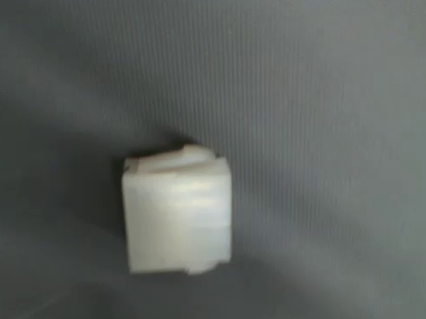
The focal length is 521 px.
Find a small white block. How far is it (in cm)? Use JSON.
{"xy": [178, 213], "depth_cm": 11.9}
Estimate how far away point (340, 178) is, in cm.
13.0
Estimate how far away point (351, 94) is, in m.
0.121
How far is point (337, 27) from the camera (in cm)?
11.5
